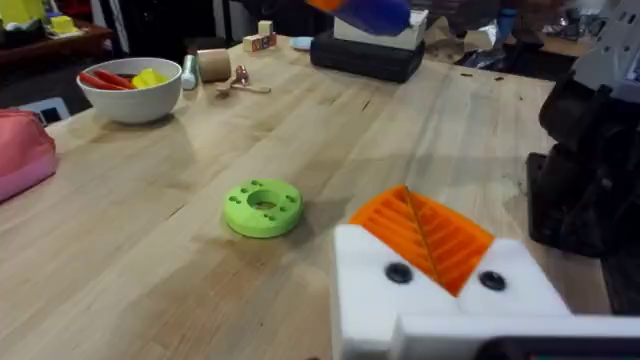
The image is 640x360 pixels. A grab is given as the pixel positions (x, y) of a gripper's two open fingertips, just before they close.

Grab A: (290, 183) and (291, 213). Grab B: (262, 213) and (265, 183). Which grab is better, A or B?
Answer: B

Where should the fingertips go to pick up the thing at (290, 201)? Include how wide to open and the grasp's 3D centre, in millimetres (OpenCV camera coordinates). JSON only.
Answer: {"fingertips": [[263, 251], [265, 207]], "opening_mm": 68, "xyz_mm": [-57, 49, 399]}

